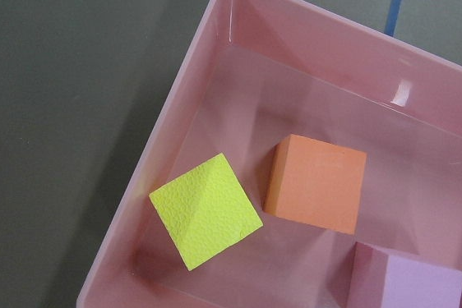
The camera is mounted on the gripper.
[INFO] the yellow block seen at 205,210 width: 6.1 centimetres.
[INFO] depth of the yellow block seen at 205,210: 27.4 centimetres.
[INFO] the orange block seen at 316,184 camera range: 28.5 centimetres.
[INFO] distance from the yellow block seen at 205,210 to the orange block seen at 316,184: 8.4 centimetres.
